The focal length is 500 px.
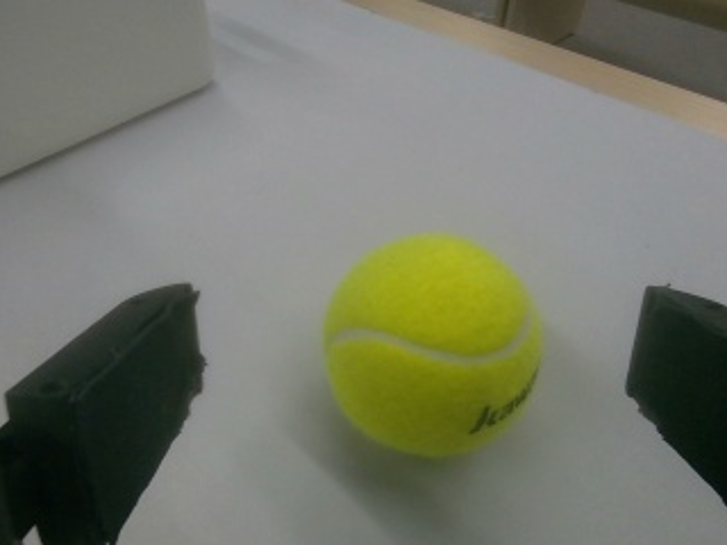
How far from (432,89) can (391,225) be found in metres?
0.139

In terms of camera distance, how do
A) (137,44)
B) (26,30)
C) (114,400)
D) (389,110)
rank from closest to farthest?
(114,400), (26,30), (137,44), (389,110)

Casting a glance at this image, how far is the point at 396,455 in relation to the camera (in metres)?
0.168

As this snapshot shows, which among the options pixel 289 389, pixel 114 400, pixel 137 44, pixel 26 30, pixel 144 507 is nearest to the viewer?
pixel 114 400

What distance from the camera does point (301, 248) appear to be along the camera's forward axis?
0.231 m

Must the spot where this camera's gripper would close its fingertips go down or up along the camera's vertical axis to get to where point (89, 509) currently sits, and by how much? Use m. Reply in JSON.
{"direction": "down", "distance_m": 0.022}

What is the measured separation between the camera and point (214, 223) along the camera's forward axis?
0.790 feet

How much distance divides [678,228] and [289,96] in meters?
0.238

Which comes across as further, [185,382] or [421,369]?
[421,369]

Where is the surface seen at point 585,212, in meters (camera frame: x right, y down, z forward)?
(0.114, -0.031, 0.252)

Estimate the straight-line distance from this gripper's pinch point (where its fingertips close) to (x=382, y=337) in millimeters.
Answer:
24

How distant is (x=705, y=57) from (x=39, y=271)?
2.334 meters

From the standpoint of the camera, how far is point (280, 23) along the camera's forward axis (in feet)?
1.315

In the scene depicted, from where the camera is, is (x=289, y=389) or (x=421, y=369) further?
(x=289, y=389)

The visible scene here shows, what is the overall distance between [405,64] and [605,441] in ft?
0.936

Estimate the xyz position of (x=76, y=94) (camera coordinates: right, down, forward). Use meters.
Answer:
(-0.152, -0.094, 0.260)

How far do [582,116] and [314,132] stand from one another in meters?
0.172

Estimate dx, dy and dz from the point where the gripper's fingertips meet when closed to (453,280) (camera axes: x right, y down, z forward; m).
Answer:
(0.015, -0.004, 0.022)

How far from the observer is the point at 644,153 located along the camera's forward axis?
28.9 cm

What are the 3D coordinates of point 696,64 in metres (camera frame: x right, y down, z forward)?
(1.245, -0.778, 1.821)

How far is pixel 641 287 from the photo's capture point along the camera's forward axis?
0.220m

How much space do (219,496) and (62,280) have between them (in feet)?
0.404

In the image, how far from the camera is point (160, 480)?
161 mm

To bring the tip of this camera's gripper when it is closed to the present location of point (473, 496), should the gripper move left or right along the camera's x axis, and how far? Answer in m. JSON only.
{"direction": "right", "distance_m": 0.026}

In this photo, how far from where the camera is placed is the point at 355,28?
400 mm

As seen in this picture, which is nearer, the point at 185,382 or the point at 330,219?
the point at 185,382

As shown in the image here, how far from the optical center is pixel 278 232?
237mm
